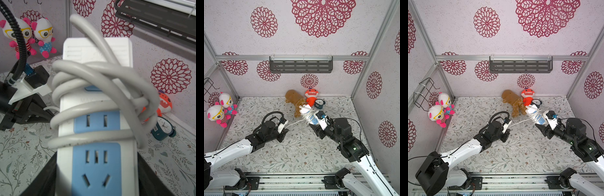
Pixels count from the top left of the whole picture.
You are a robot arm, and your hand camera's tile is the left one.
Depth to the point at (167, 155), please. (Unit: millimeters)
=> Approx. 457 millimeters.
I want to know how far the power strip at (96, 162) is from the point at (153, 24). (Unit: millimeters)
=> Approx. 502 millimeters.
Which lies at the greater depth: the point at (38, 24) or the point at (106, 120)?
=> The point at (38, 24).
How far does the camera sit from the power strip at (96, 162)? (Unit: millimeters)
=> Approx. 73 millimeters.
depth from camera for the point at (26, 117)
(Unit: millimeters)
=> Approx. 247 millimeters.
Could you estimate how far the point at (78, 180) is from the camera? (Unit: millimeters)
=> Approx. 70 millimeters.
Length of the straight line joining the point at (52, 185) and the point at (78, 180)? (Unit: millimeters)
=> Approx. 19 millimeters.
